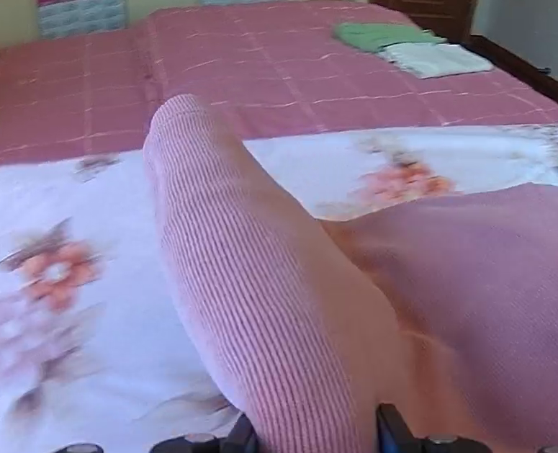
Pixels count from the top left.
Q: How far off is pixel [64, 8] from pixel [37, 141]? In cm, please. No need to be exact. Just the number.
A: 128
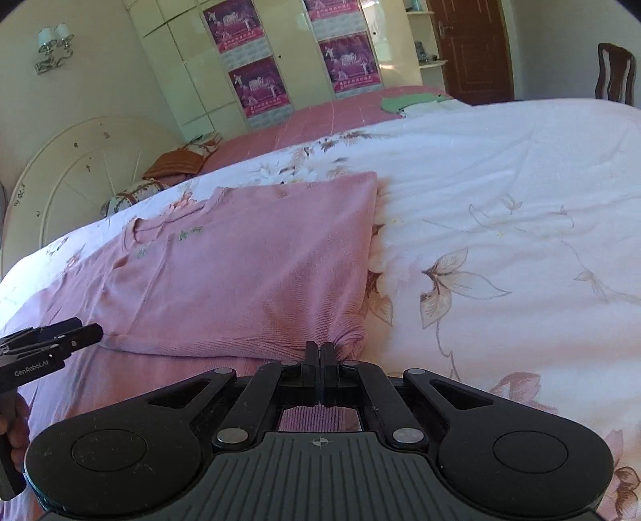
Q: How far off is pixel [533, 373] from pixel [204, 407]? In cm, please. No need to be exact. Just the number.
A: 14
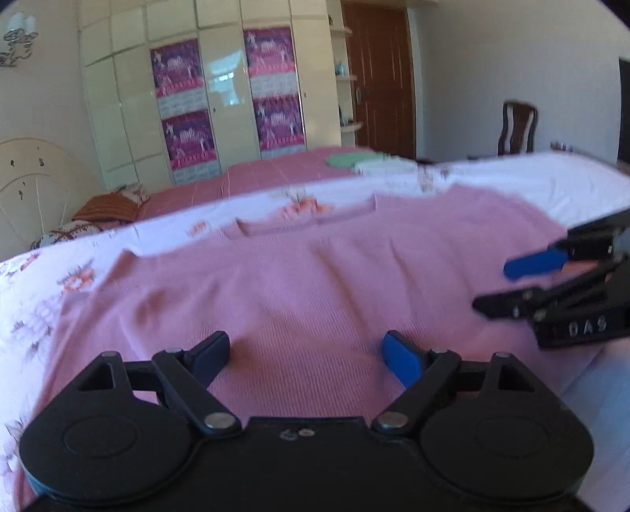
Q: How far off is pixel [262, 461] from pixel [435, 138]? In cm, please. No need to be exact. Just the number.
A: 355
